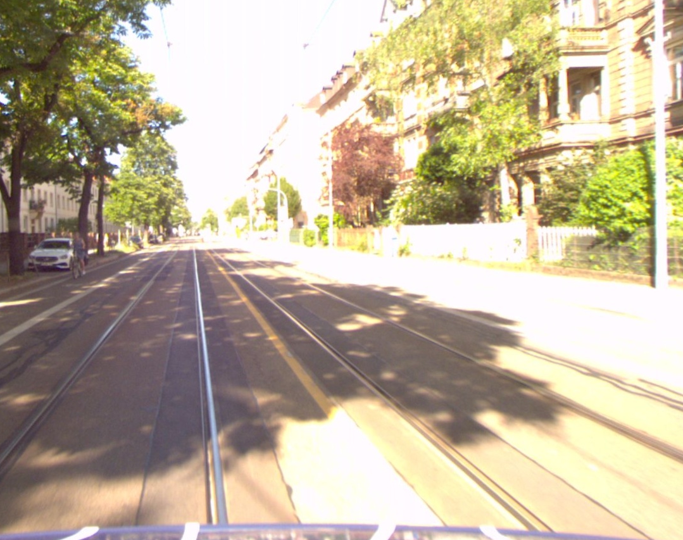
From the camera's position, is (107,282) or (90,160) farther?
(90,160)

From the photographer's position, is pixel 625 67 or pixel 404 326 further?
pixel 625 67

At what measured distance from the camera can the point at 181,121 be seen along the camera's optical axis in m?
30.1

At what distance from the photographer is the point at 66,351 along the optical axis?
7655 millimetres

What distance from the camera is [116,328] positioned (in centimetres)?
955

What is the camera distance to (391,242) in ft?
98.1

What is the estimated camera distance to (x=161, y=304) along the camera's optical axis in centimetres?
1261

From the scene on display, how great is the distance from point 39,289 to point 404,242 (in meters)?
17.0

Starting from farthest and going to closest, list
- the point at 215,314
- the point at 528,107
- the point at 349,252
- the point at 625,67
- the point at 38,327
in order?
the point at 349,252 > the point at 528,107 > the point at 625,67 > the point at 215,314 > the point at 38,327

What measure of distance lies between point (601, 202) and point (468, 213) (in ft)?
61.3

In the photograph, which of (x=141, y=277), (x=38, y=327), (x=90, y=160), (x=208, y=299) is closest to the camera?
(x=38, y=327)

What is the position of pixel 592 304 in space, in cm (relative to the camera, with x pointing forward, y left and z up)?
(1272, -448, -62)

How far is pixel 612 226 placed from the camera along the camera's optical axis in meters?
15.6

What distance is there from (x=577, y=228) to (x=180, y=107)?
71.3 feet

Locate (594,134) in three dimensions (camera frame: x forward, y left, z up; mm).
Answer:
(24142, -8752, 5061)

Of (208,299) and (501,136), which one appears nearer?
(208,299)

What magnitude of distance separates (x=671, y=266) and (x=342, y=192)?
79.8 feet

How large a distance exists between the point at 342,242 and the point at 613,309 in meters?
27.4

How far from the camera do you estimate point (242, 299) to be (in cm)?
1344

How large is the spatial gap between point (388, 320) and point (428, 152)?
26.2 m

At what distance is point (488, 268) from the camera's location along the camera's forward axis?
2105 centimetres

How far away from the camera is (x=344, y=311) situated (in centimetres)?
1178

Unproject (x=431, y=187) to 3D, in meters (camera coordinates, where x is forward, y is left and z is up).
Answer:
(32.92, -4.28, 4.49)
